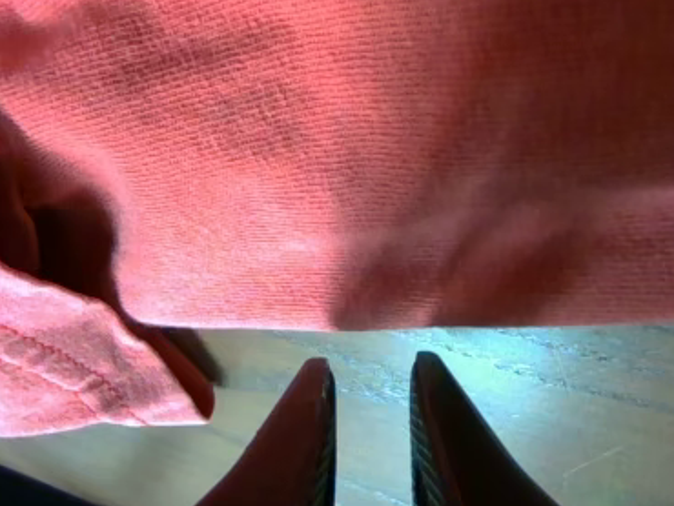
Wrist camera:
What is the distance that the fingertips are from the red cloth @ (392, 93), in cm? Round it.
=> 5 centimetres.
